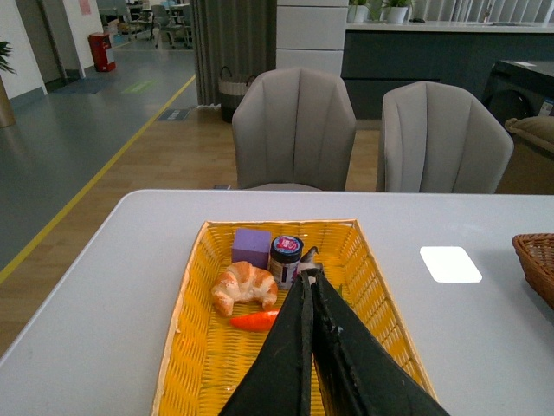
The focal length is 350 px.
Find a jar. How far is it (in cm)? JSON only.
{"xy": [286, 253], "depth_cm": 49.9}
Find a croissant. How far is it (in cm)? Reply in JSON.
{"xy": [243, 283], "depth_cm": 50.0}
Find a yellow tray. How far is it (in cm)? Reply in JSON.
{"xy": [209, 355], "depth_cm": 44.1}
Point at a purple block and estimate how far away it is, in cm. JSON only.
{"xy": [253, 243], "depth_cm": 54.6}
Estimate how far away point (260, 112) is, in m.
1.237
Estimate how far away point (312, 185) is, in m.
1.387
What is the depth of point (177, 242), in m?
0.676
